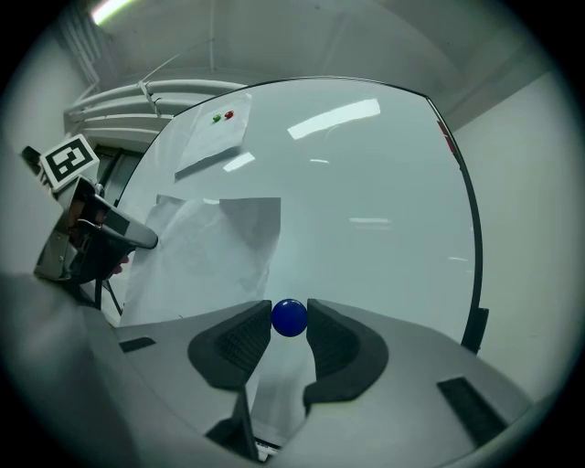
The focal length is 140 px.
Input: Does the photo show a round blue magnet? True or false?
Output: True
Input: How far into the scene is point (366, 194), counting from the camera in millimeters? Leave out the unit.
Output: 169
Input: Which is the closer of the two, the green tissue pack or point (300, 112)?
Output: Not visible
